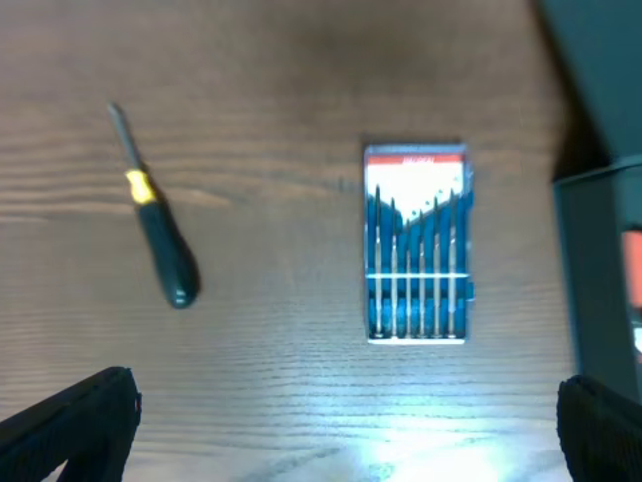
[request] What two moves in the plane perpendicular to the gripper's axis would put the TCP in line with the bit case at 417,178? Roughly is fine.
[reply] The sideways and vertical offset from the gripper's axis to the bit case at 417,178 is 5 centimetres to the right and 2 centimetres down.
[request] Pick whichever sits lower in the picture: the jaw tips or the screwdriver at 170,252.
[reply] The jaw tips are lower in the picture.
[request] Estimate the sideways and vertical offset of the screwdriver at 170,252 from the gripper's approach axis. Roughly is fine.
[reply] It's 12 centimetres to the left and 6 centimetres down in the gripper's frame.
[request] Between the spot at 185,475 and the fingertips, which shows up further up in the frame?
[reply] In the frame, the fingertips appear further up.
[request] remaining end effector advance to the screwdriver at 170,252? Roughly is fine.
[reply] Roughly 19 centimetres.
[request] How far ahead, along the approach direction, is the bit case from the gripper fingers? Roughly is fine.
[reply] It's 22 centimetres.
